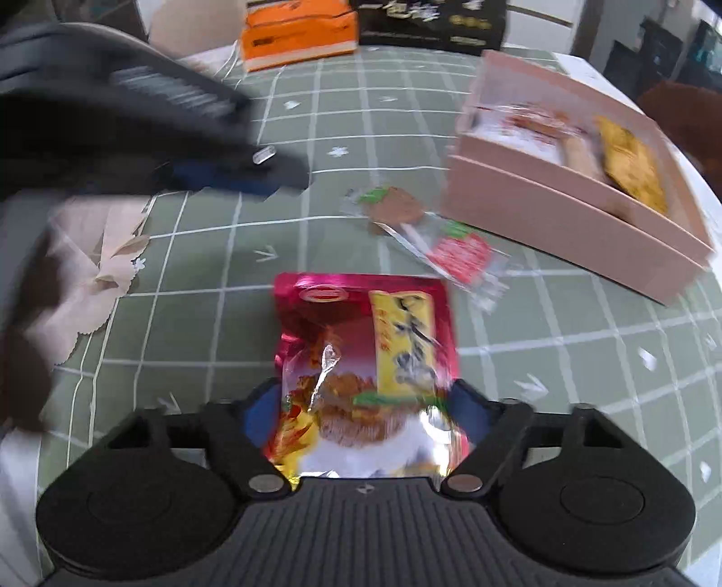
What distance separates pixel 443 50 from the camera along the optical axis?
0.386 metres

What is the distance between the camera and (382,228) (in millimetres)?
213

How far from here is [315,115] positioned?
0.283 meters

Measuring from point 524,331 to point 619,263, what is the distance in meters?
0.091

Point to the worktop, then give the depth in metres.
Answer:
(586, 361), 0.168 metres

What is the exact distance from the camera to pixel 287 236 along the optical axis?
21.1cm

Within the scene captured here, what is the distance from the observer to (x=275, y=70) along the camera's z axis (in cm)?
34.5

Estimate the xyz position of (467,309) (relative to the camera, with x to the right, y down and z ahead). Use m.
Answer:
(0.059, 0.002, 0.186)

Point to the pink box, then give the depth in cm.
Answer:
(564,216), 17.3 cm

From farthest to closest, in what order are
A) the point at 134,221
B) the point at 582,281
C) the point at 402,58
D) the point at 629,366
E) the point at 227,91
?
the point at 402,58 > the point at 134,221 > the point at 582,281 > the point at 629,366 > the point at 227,91

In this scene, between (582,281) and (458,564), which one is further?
(582,281)

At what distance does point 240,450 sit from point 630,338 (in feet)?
0.761

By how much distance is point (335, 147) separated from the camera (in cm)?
25.5

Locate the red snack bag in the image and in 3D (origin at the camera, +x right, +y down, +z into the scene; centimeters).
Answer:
(366, 361), at (0.1, 2.4, 14.7)

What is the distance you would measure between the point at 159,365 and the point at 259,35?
1.320 feet

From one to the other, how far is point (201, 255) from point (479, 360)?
186 millimetres

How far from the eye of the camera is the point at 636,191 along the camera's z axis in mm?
183

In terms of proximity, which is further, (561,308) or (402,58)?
(402,58)

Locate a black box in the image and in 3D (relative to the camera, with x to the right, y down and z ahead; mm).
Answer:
(433, 22), at (100, -409, 351)

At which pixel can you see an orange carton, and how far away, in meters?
(297, 32), 0.319 meters

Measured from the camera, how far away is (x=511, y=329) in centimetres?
17.9

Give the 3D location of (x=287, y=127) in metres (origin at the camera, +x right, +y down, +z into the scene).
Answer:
(-0.071, -0.165, 0.275)
